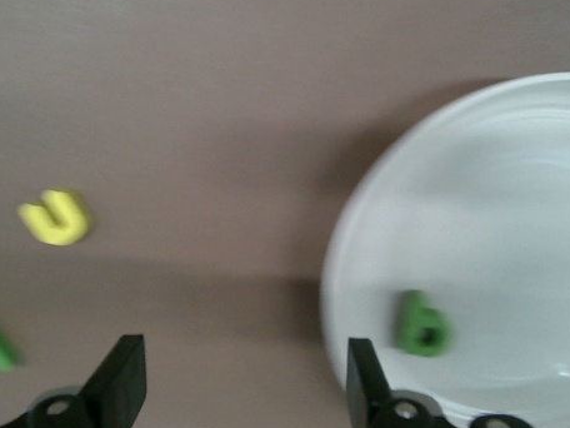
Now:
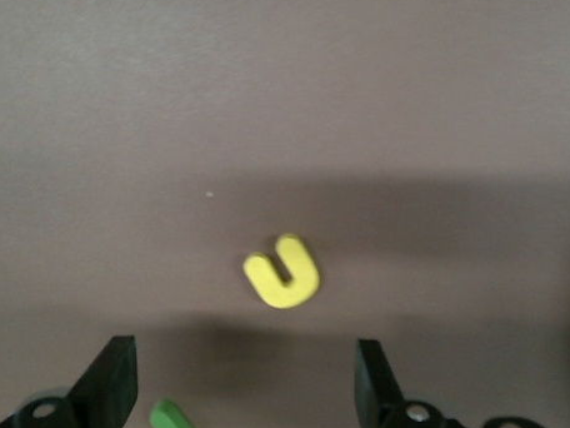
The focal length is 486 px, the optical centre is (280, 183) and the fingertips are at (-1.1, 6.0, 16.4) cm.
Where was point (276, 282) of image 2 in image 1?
[50, 225]
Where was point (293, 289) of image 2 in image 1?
[66, 231]
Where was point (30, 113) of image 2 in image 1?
out of view
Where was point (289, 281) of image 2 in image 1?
[63, 225]
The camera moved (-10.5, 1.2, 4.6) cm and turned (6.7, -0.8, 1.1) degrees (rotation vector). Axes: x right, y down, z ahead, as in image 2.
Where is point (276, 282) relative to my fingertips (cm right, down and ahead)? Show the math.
In image 1: (50, 225)
Lens distortion: small
With the camera's turn undone = (50, 225) rotated by (-6.7, 0.8, -1.1) degrees = (56, 287)
Parallax in x = 56 − 276 = -220 px
Pixels from centre = 56 − 280 = -224 px
Depth = (focal length × move right − pixels from centre × move ahead) / parallax = (486 × (-10.5) − (-224) × 4.6) / (-220) = (-5103 − (-1030.4)) / (-220) = -4072.6 / (-220) = 18.5 cm
Right of the camera = (x − centre x) × depth / focal length = (276 − 280) × 18.5 / 486 = -0.2 cm
Down from the camera = (y − centre y) × depth / focal length = (282 − 183) × 18.5 / 486 = 3.8 cm
From the fingertips = (right, down, depth) − fingertips = (-0.2, 3.8, 18.5) − (-1.1, 6.0, 16.4) = (0.9, -2.2, 2.1) cm
Between the fingers? no
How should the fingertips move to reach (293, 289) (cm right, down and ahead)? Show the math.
In image 1: (66, 231)
Lens distortion: small
With the camera's turn undone = (66, 231) rotated by (-6.7, 0.8, -1.1) degrees = (72, 293)
Parallax in x = 72 − 293 = -221 px
Pixels from centre = 72 − 280 = -208 px
Depth = (focal length × move right − pixels from centre × move ahead) / parallax = (486 × (-10.5) − (-208) × 4.6) / (-221) = (-5103 − (-956.8)) / (-221) = -4146.2 / (-221) = 18.8 cm
Right of the camera = (x − centre x) × depth / focal length = (293 − 280) × 18.8 / 486 = 0.5 cm
Down from the camera = (y − centre y) × depth / focal length = (289 − 183) × 18.8 / 486 = 4.1 cm
From the fingertips = (right, down, depth) − fingertips = (0.5, 4.1, 18.8) − (-1.1, 6.0, 16.4) = (1.6, -1.9, 2.4) cm
Between the fingers? no
